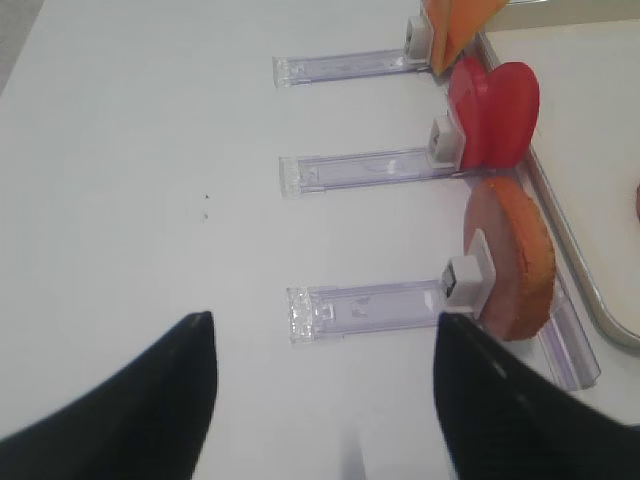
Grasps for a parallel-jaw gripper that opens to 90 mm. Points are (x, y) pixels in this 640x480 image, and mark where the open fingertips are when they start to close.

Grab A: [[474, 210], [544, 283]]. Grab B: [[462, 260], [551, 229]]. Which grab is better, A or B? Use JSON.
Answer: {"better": "B", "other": "too_narrow"}

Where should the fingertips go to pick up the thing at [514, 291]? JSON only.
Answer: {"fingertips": [[453, 245], [564, 241]]}

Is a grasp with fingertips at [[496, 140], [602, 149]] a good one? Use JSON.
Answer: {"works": false, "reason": "slips"}

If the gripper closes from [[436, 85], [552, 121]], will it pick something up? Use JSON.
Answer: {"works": true}

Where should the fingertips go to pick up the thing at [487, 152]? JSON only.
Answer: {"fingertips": [[446, 106], [544, 109]]}

